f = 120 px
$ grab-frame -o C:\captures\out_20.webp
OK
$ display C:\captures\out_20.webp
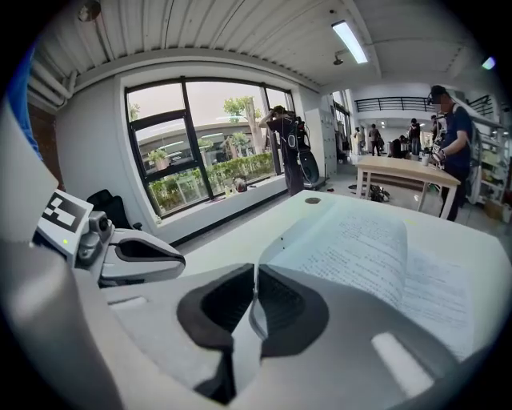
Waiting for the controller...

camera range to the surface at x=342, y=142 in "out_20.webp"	3.4 m
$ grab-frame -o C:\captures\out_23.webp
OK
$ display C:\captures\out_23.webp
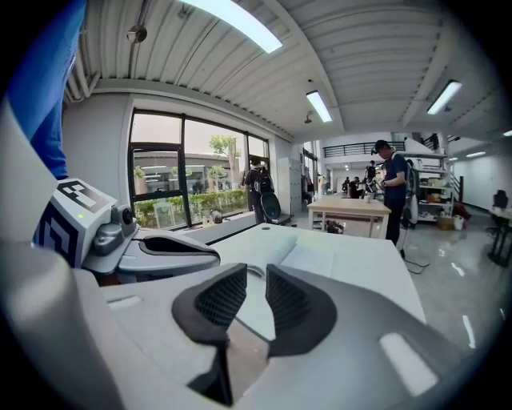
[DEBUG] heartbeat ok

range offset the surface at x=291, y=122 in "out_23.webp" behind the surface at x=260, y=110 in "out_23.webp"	0.7 m
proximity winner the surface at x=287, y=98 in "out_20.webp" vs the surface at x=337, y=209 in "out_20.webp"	the surface at x=337, y=209 in "out_20.webp"
